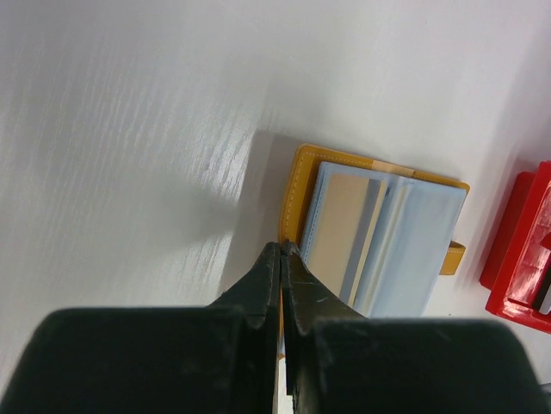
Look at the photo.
* **camera proximity the card holder at (377, 239) vs the spot at (466, 254):** The card holder at (377, 239)
* **the spot at (197, 169)/the tan card at (340, 228) closer to camera:** The spot at (197, 169)
* **camera-to-spot at (441, 35) distance:** 18.7 centimeters
